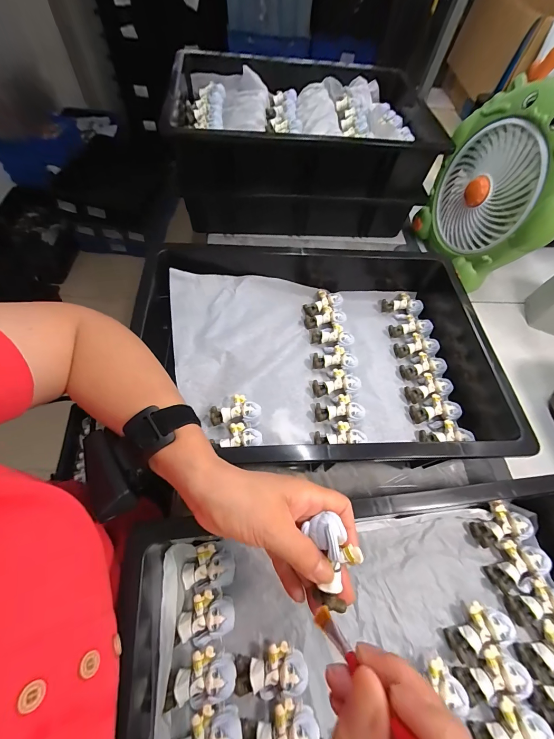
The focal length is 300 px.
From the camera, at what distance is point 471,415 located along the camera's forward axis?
0.402 m

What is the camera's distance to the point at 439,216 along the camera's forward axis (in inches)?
21.73

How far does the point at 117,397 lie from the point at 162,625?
0.687ft

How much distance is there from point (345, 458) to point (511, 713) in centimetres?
25.9

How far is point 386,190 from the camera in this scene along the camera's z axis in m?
0.511

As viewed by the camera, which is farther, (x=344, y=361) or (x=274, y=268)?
(x=274, y=268)

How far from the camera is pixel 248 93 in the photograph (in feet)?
2.096

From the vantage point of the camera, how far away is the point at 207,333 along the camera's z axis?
0.397 metres

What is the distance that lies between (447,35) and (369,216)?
62.1cm

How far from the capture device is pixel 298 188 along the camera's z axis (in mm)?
514

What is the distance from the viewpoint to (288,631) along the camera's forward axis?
298 millimetres

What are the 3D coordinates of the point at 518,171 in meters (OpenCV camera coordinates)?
(0.335, -0.274, 0.418)

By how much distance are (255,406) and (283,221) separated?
15.75 inches

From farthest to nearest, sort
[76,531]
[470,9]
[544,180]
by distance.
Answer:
[470,9] → [544,180] → [76,531]

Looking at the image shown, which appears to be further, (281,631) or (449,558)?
(449,558)

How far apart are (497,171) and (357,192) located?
0.201 metres

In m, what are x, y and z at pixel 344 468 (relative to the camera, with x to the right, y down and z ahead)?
(0.086, 0.125, 0.382)

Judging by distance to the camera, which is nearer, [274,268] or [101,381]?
[101,381]

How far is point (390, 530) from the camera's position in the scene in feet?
1.127

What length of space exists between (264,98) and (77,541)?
76.4 centimetres

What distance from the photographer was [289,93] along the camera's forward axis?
0.619m

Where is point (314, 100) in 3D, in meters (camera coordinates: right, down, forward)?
(0.072, -0.525, 0.589)

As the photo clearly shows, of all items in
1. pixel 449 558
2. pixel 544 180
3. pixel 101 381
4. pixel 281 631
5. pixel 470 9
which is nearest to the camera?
pixel 101 381
